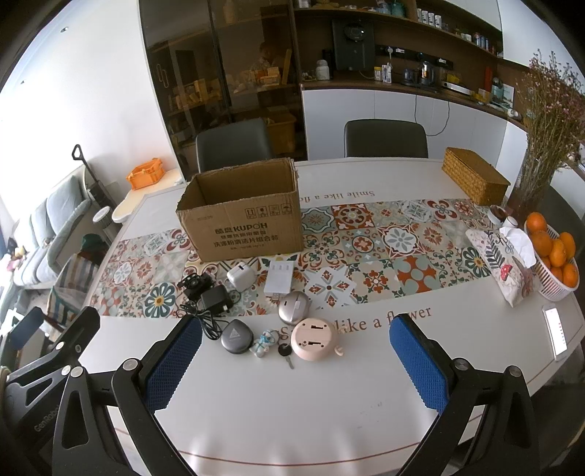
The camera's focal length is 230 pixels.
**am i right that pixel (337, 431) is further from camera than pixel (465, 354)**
No

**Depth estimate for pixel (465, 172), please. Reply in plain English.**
It's about 566 millimetres away.

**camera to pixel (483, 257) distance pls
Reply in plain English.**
The depth is 388 millimetres.

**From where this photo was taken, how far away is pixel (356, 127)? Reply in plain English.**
I'd estimate 739 millimetres.

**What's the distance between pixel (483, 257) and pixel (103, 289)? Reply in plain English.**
About 990 millimetres apart.

